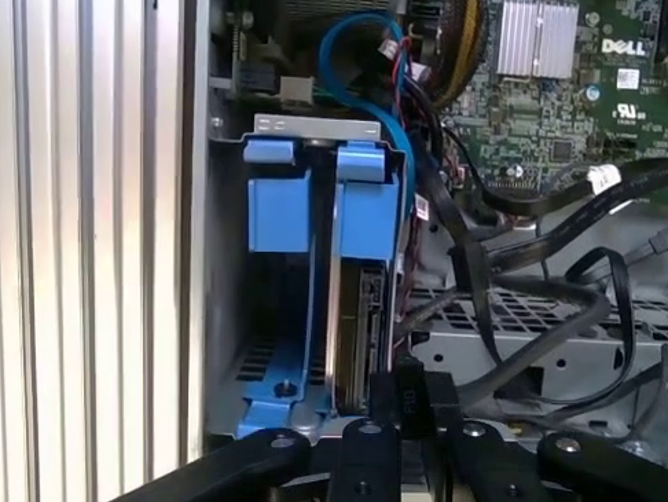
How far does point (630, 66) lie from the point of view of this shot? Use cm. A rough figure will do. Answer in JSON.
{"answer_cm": 31}
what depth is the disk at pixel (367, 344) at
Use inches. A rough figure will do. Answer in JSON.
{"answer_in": 8}
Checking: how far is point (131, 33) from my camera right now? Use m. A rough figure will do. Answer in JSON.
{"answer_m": 0.34}
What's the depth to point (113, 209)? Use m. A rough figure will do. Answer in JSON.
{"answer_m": 0.36}
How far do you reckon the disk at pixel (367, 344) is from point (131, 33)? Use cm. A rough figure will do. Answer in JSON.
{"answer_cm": 26}
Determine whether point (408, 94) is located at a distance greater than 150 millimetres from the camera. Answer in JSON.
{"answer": true}
